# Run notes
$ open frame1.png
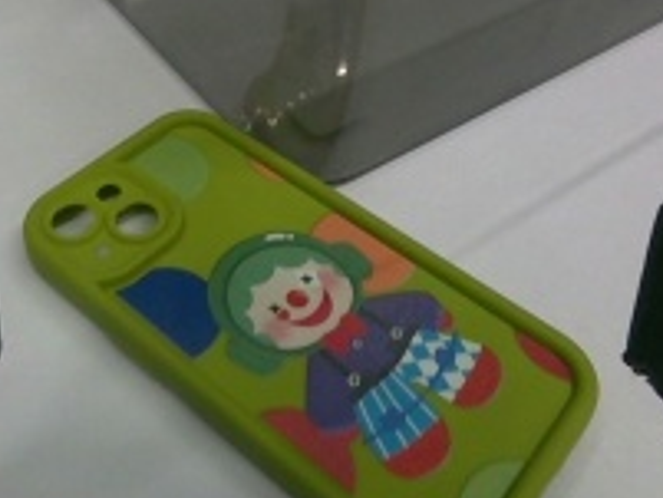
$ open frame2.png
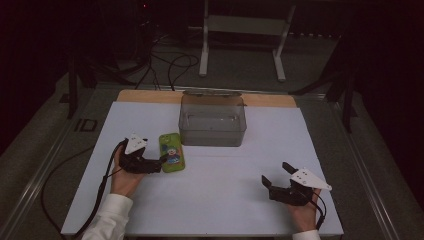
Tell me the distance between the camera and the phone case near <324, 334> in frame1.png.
About 186 mm.

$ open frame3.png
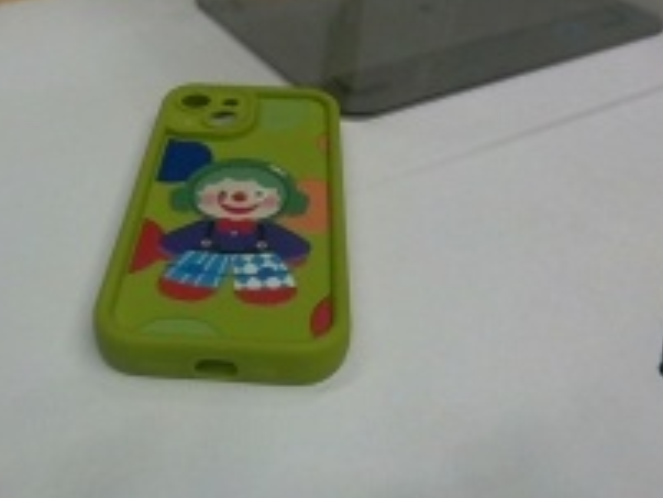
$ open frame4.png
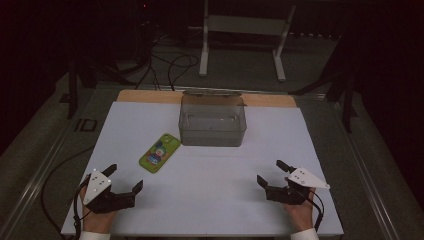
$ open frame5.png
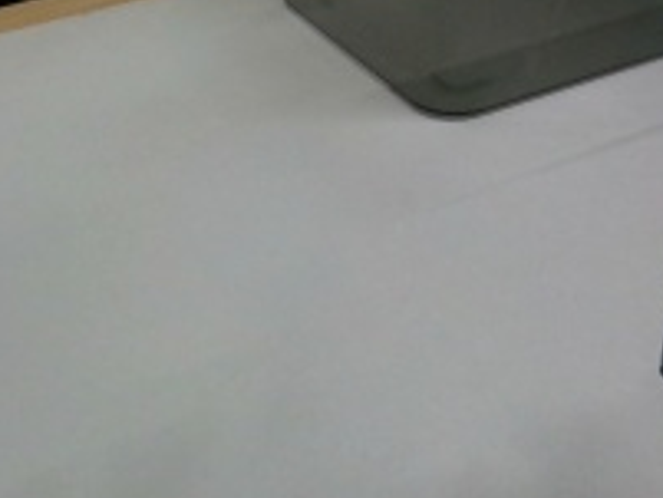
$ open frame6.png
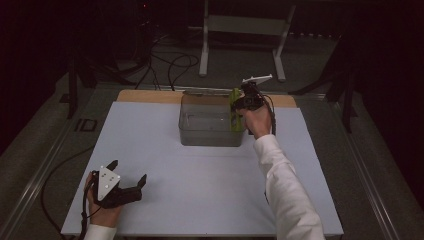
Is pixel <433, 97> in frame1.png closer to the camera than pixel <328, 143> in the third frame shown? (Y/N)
Y.

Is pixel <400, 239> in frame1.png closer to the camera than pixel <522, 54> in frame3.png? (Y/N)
Y.

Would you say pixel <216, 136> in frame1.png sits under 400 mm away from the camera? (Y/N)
Y.

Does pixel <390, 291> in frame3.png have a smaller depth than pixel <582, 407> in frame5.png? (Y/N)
N.

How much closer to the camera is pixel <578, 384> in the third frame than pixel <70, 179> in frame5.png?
56 mm.

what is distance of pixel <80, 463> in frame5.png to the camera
About 182 mm.

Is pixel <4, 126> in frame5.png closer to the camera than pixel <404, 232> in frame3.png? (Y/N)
N.

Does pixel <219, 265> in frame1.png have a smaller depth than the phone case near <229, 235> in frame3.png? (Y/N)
Y.

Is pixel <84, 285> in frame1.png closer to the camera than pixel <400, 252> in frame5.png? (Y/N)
Y.

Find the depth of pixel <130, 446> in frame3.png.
About 188 mm.

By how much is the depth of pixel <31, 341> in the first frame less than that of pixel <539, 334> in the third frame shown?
44 mm.

